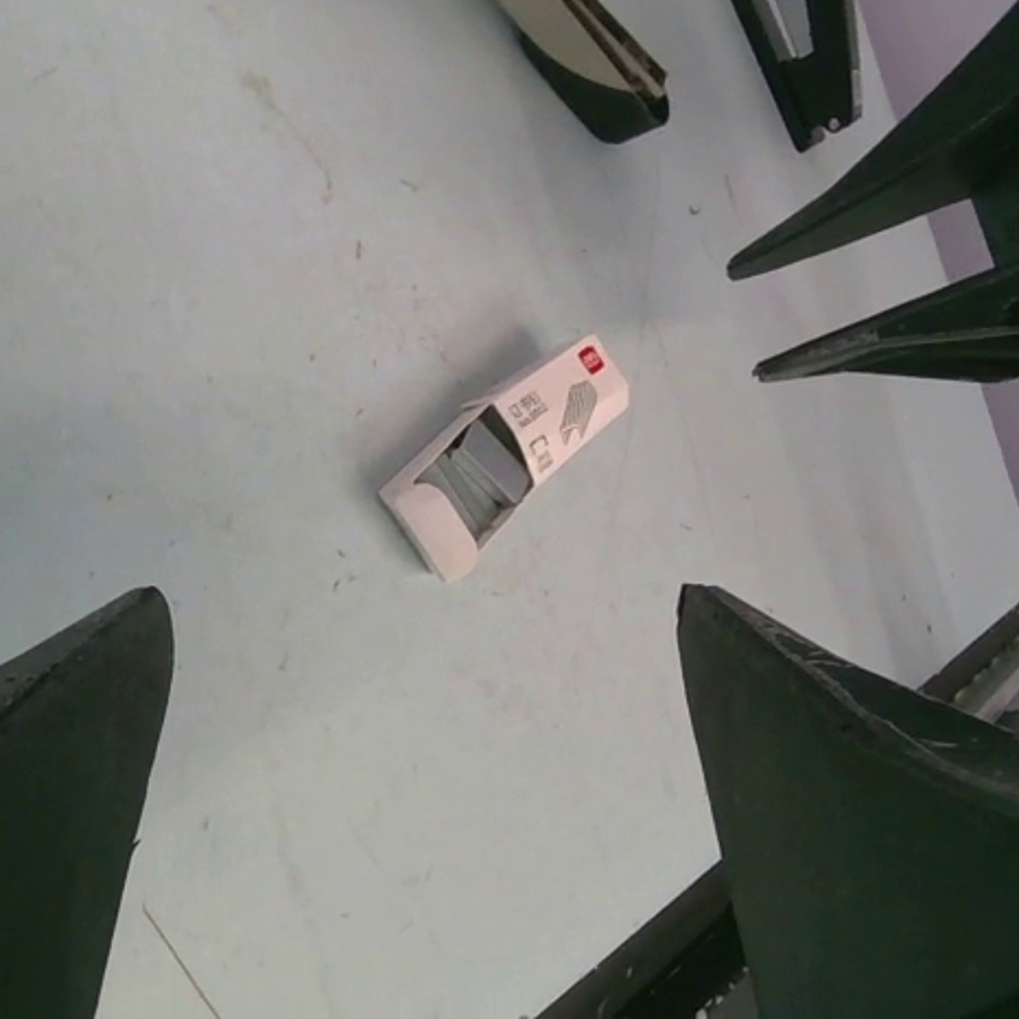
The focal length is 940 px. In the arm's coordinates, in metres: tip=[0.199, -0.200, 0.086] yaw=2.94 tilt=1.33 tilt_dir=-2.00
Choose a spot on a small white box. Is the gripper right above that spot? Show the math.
Small white box: pixel (521, 429)
Spot straight below the gripper: (177, 674)
Error right in the image ≈ 0.092 m
Error up in the image ≈ 0.080 m
Image right, in the arm's axes = (cos(yaw), sin(yaw)) = (cos(2.94), sin(2.94)) = (-0.980, 0.200)
Image up, in the arm's axes = (-sin(yaw), cos(yaw)) = (-0.200, -0.980)
Move = error right × image right + error up × image up = 0.092 × (-0.980, 0.200) + 0.080 × (-0.200, -0.980) = (-0.106, -0.060) m
New position = tip + move = (0.199, -0.200) + (-0.106, -0.060) = (0.093, -0.260) m
Distance to move = √((-0.106)² + (-0.060)²) = 0.122 m
Lined up (within 0.02 m)? 0.122 ≥ 0.02, so no
